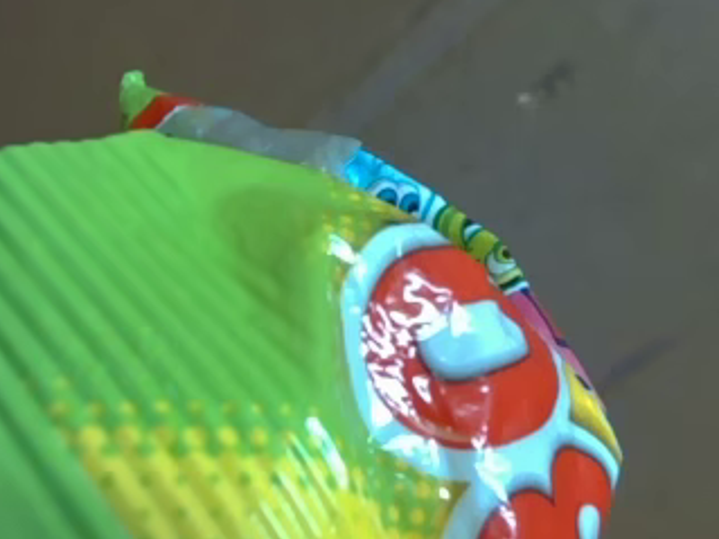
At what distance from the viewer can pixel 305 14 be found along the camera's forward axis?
26.2 cm

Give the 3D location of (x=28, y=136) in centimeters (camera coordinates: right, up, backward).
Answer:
(-13.3, 5.4, -32.1)

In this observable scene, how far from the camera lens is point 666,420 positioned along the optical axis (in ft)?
0.823

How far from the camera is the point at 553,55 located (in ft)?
0.765

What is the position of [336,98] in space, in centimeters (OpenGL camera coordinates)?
(-0.7, 6.1, -26.6)

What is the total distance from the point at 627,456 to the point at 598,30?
0.151 m

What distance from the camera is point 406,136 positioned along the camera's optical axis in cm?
26.0

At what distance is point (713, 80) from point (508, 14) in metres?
0.068

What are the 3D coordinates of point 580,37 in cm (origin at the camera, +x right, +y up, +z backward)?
(7.1, 7.4, -22.8)

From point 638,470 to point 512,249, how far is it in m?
0.096

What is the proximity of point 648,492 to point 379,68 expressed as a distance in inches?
7.22

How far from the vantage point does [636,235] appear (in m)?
0.238

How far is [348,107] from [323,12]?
0.107 feet

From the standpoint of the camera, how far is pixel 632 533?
0.267 metres

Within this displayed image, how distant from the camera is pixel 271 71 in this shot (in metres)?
0.272

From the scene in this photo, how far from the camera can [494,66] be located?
242 millimetres

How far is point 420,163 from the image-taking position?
10.26 inches

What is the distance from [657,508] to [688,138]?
0.138 m
